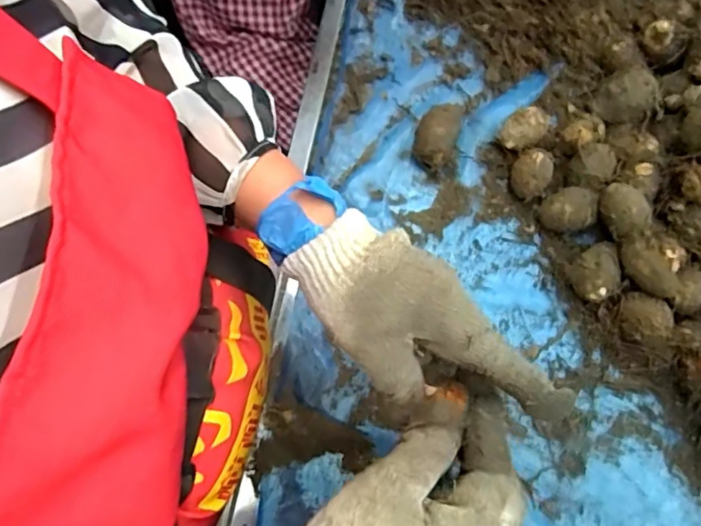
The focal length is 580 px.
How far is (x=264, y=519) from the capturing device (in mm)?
442

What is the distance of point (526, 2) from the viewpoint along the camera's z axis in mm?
571

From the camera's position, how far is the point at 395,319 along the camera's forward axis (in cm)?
30.6

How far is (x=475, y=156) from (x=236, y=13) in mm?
275

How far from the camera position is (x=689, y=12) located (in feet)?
1.81

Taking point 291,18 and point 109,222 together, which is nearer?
point 109,222

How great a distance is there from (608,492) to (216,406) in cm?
32.0

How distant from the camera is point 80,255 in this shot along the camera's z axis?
0.21m

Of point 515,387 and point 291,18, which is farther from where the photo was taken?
point 291,18

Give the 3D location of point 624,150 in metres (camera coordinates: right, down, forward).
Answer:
(0.246, -0.101, 0.518)

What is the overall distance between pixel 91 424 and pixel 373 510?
0.14 meters

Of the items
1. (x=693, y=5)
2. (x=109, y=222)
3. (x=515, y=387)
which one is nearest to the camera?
(x=109, y=222)

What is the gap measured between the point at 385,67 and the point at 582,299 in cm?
28.8

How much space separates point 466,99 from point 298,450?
0.36m

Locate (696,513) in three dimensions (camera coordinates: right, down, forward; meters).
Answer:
(0.269, 0.194, 0.446)

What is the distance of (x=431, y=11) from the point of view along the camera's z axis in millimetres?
590

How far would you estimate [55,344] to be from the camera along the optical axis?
199 millimetres

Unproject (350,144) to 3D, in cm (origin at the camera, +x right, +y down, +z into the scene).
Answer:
(0.0, -11.1, 54.3)

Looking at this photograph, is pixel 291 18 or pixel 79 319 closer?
pixel 79 319

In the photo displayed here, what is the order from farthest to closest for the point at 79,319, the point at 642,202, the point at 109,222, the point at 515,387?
the point at 642,202, the point at 515,387, the point at 109,222, the point at 79,319

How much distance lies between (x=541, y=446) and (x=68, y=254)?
0.39 m

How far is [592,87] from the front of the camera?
1.798ft

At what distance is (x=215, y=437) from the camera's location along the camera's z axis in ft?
1.14
